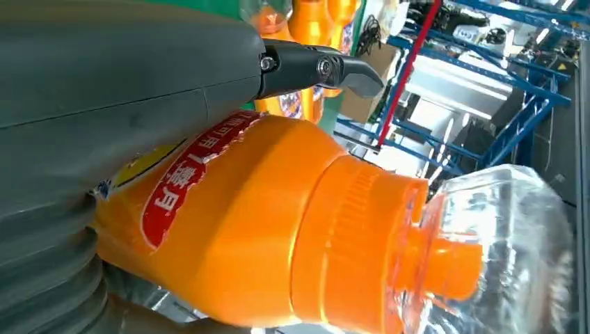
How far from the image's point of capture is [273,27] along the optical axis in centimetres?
33.1

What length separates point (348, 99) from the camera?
3.353 ft
